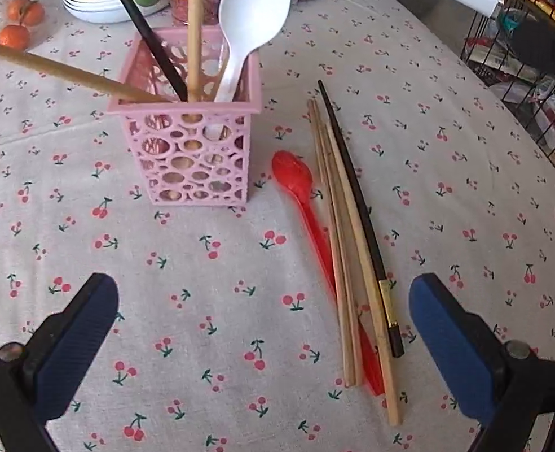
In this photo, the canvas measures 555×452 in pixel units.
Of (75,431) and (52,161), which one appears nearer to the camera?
(75,431)

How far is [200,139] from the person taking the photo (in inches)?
6.96

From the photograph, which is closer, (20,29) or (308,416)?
(308,416)

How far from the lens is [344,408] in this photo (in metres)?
0.185

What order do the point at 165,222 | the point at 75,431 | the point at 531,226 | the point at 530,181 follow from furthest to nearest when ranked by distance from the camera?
the point at 530,181 > the point at 531,226 > the point at 165,222 > the point at 75,431

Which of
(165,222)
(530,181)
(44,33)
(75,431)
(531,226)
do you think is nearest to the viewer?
(75,431)

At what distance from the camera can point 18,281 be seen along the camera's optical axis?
0.195m

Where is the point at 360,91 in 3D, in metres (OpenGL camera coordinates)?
(0.081, 0.127, -0.310)

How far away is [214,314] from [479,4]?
16.33 inches

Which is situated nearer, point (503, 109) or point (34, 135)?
point (34, 135)

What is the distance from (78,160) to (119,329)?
142 mm

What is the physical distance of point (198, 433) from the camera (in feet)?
0.561

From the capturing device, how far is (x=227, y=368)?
0.192m

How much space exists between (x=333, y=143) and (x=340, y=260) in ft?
0.335

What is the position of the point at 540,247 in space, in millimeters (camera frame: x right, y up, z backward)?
(231, -28, -241)

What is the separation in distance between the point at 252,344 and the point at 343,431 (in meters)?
0.078

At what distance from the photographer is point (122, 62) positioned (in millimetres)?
298

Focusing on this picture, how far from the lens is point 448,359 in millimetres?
84

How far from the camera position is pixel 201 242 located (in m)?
0.228

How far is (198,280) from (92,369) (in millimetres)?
91

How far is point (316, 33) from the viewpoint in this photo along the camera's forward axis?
34.9 centimetres

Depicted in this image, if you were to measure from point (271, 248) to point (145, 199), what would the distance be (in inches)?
3.81

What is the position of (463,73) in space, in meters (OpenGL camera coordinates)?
(0.228, 0.174, -0.344)
